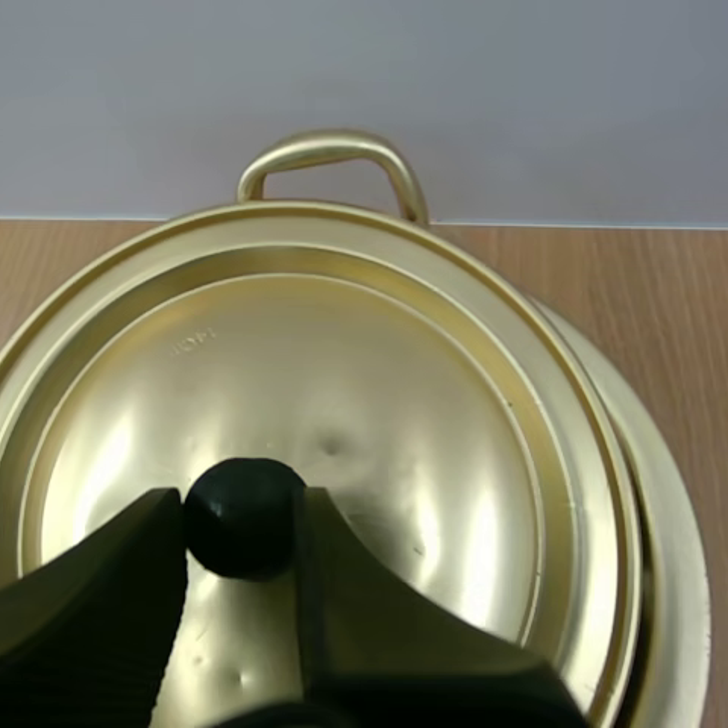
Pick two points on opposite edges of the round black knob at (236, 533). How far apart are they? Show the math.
Actual size ≈ 2.5 cm
Edges: (230, 577), (249, 459)
Size in the image = √((249 - 230)² + (577 - 459)²) = 120 px
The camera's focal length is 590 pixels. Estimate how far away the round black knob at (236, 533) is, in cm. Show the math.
Depth = focal length × actual size / size in the image = 590 × 2.5 / 120 = 12.3 cm
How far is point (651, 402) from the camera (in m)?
0.20
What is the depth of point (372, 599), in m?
0.07
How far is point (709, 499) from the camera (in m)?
0.19
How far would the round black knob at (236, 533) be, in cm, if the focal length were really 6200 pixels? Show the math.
Depth = focal length × actual size / size in the image = 6200 × 2.5 / 120 = 129.2 cm
